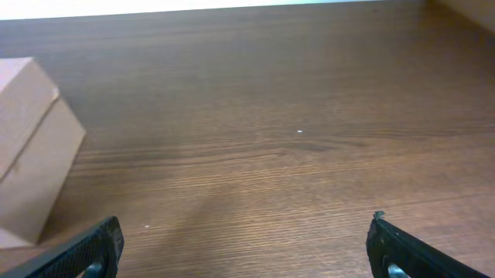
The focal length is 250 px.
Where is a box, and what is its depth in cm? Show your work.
Pixel: (42, 130)
Edge pixels: (42, 70), (42, 229)
Size in pixels = 229 − 70 = 159 px
Actual size ≈ 14.5 cm
Depth = focal length × actual size ÷ size in pixels = 250 × 14.5 ÷ 159 = 22.8 cm
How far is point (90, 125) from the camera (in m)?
0.309
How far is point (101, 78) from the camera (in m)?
0.376
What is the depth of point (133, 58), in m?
0.414
